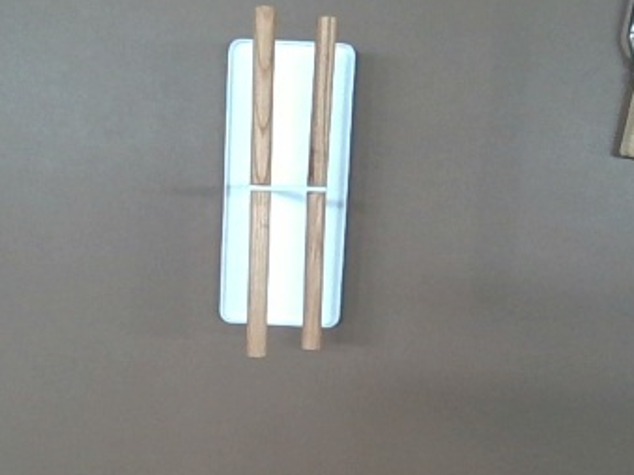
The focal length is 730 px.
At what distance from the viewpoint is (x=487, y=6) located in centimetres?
63.0

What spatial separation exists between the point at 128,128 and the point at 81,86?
0.170 feet

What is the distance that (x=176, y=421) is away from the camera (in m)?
0.651

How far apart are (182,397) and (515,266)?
1.053 ft

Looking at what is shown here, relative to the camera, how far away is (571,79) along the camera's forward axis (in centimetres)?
63.6

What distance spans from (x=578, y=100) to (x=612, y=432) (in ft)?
0.986

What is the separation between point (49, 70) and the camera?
2.051 ft

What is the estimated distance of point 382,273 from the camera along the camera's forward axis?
64.5 cm

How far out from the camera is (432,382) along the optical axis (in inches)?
25.72

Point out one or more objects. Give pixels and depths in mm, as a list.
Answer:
- white tray (285, 260): 591 mm

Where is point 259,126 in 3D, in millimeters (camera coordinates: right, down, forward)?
(-40, -74, 504)

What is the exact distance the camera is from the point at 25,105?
62.7 cm

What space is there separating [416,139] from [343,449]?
28.6 cm

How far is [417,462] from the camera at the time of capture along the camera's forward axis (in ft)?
2.161

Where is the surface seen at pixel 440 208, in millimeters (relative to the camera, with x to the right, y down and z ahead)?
(107, -23, 642)
